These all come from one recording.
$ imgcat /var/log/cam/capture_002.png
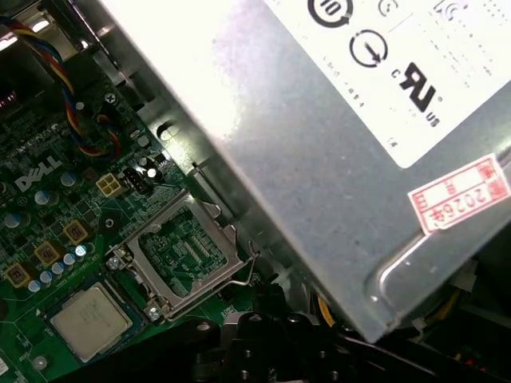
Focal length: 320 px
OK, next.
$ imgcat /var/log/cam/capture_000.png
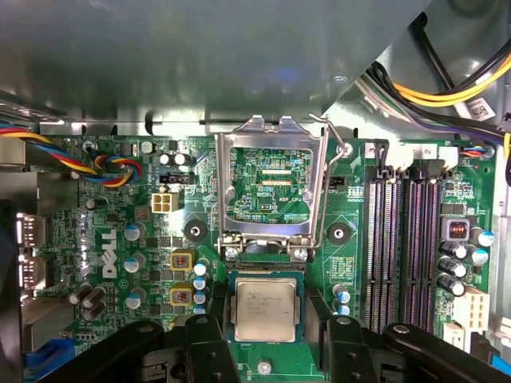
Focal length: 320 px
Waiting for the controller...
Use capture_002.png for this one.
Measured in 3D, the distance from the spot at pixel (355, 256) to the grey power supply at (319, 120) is 0.02 metres.
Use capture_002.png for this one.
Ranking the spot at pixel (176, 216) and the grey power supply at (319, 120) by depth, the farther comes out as the spot at pixel (176, 216).
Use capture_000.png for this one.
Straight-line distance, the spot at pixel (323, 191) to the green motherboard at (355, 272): 0.05 metres.
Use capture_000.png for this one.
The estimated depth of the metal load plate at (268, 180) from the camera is 0.16 metres.
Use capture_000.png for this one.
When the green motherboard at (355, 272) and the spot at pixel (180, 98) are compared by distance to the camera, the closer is the spot at pixel (180, 98).
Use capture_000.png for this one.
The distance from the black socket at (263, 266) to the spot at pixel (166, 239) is 0.05 metres.
